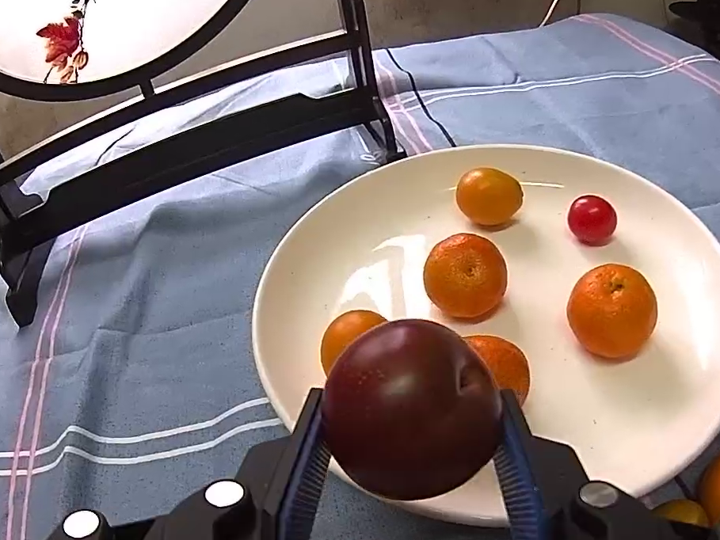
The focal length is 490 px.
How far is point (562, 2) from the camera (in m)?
1.000
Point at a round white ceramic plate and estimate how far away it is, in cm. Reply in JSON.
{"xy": [643, 417], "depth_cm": 20.1}
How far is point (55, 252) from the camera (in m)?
0.370
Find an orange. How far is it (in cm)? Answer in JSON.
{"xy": [612, 309], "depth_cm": 20.8}
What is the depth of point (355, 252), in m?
0.299
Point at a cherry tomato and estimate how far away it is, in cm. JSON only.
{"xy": [590, 217], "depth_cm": 27.7}
